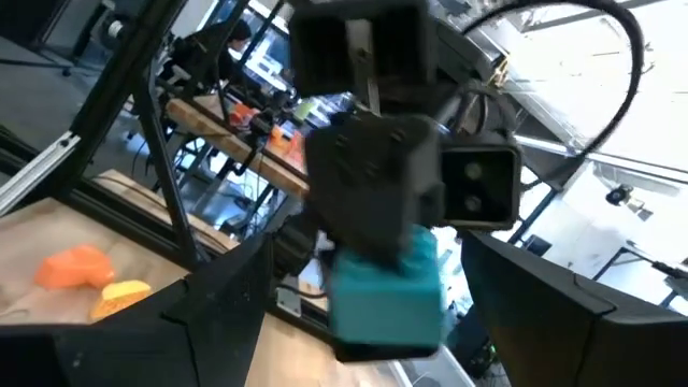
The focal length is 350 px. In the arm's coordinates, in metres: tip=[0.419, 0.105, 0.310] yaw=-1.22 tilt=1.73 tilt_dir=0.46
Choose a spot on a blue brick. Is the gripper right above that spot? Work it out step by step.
Blue brick: pixel (388, 290)
Spot straight below the gripper: (376, 251)
Offset right in the image ~ 0.004 m
Offset up in the image ~ -0.018 m
Image right, in the arm's axes = (cos(yaw), sin(yaw)) = (cos(-1.22), sin(-1.22)) = (0.344, -0.939)
Image up, in the arm's axes = (-sin(yaw), cos(yaw)) = (0.939, 0.344)
Move = offset right * image right + offset up * image up = 0.004 * (0.344, -0.939) + (-0.018) * (0.939, 0.344) = (-0.016, -0.010) m
Goal = tip + move = (0.419, 0.105) + (-0.016, -0.010) = (0.403, 0.095) m
Distance to move = sqrt((-0.016)**2 + (-0.010)**2) = 0.019 m
Lined up (within 0.02 m)? 0.019 < 0.02, so yes
